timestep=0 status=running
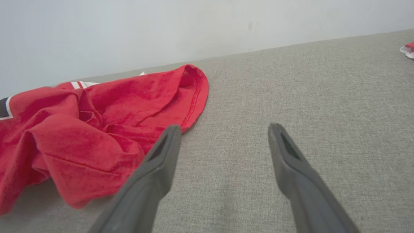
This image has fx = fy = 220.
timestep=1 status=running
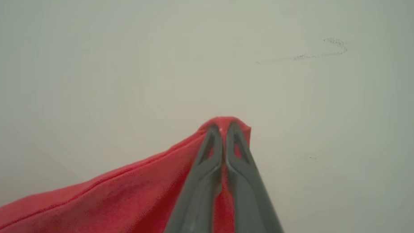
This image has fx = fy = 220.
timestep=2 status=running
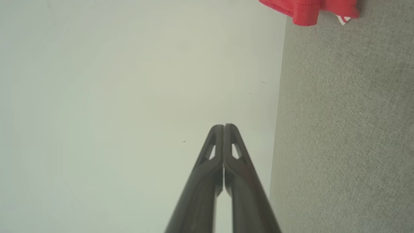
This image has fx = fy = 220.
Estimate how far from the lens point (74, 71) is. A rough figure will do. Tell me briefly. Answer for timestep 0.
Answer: Somewhere near 770 millimetres.
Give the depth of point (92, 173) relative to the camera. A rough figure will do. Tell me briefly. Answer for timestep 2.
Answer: It's 773 millimetres away.
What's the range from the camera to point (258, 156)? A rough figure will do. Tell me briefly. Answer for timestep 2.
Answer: That's 702 millimetres.
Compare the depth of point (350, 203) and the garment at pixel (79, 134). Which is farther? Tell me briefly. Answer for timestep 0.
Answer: My answer is the garment at pixel (79, 134).
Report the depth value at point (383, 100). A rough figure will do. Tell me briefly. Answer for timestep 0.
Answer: It's roughly 192 millimetres from the lens.
